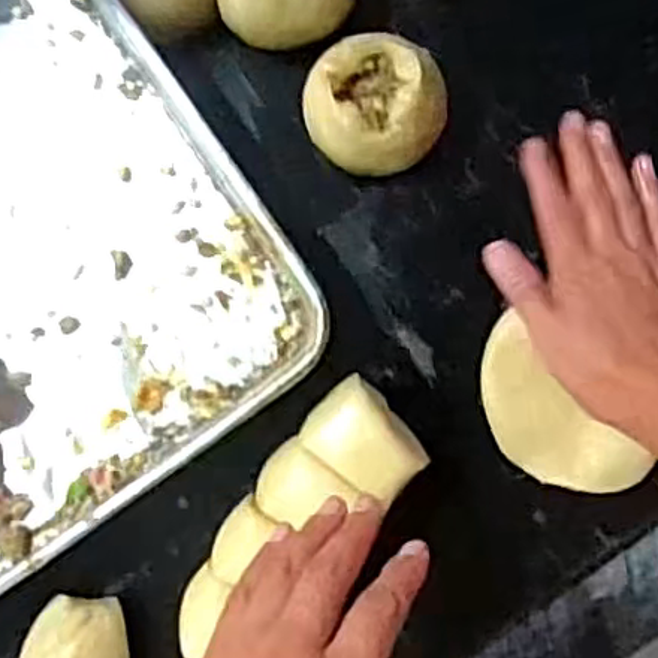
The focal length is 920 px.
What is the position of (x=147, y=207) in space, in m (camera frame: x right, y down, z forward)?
(-0.107, -0.072, 0.538)

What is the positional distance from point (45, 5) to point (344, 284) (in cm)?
25.2

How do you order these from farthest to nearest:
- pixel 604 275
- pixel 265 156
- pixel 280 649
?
pixel 265 156 → pixel 604 275 → pixel 280 649

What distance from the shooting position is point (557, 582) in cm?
52.6

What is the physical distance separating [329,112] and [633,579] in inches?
12.27

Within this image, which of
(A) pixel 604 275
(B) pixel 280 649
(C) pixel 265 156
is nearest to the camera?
(B) pixel 280 649

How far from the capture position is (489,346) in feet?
1.724

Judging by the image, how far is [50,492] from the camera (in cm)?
52.8

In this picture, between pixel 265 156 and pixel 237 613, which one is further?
pixel 265 156

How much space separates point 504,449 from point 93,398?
23.6 centimetres

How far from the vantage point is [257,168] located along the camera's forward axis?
1.766ft

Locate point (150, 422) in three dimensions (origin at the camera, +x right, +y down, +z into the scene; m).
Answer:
(-0.102, 0.053, 0.526)

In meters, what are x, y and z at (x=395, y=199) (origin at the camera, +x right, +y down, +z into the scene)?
(0.039, -0.075, 0.535)

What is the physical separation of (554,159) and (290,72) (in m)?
0.161

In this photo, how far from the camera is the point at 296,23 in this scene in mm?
493

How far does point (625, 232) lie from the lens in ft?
1.646

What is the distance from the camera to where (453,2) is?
0.546m

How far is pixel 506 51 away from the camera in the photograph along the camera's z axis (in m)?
0.539

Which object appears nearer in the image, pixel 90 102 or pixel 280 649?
pixel 280 649

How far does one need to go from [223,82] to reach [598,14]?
0.224m

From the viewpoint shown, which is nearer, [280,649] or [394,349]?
[280,649]

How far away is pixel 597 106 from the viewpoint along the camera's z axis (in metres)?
0.528

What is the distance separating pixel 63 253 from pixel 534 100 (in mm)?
289
